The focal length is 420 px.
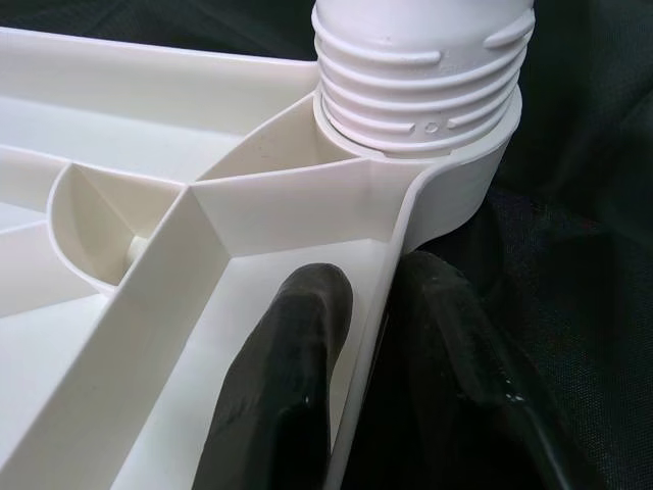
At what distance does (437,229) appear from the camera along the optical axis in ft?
0.410

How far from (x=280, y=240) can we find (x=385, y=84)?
63 millimetres

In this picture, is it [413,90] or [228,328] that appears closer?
[413,90]

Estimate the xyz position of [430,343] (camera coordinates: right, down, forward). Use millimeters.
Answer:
(17, 16, 69)

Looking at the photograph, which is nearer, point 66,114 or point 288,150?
point 288,150

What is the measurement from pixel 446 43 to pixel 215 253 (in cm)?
9.3

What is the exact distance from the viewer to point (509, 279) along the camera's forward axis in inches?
4.71

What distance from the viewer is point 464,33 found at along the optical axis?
0.084 m

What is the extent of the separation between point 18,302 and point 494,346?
149 mm

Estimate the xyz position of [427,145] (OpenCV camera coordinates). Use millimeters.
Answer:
(24, -25, 105)

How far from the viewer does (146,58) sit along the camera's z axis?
0.577ft

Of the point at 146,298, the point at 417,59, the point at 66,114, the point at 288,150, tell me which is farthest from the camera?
the point at 66,114

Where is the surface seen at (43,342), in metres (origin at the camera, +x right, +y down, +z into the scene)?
(-0.092, 0.031, 0.133)

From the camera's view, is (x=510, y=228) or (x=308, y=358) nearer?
(x=308, y=358)

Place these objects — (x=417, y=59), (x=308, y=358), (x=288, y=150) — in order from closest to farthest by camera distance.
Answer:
1. (x=308, y=358)
2. (x=417, y=59)
3. (x=288, y=150)

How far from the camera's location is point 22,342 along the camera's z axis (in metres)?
0.133

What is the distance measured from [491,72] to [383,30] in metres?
0.026

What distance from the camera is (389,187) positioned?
11.5cm

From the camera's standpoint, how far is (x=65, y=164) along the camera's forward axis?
133 mm

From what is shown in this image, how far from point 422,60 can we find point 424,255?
4.1 cm

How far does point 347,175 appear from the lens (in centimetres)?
11.4

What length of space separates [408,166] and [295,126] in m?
0.048

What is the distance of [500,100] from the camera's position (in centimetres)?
9.8
